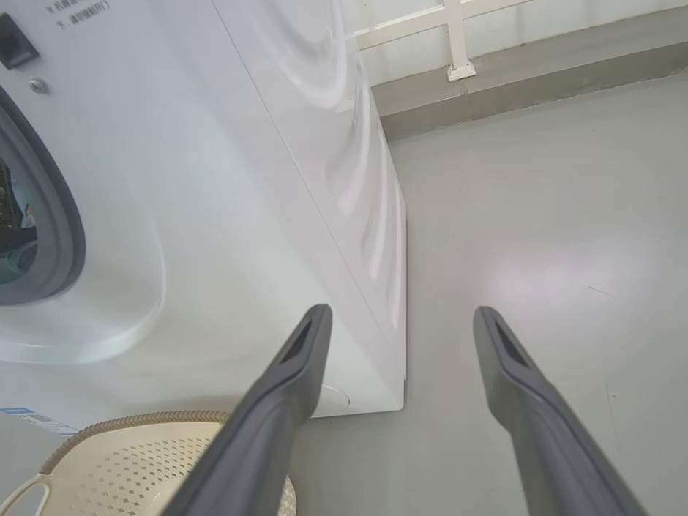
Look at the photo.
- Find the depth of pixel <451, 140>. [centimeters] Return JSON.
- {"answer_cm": 85.1}
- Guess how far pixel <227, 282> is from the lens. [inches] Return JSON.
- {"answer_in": 10.9}
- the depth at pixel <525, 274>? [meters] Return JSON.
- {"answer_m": 0.512}
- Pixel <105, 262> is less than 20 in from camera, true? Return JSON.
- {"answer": true}
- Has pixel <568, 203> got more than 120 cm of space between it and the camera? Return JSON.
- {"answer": false}
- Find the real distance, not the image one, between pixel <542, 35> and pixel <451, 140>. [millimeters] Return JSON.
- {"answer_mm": 406}
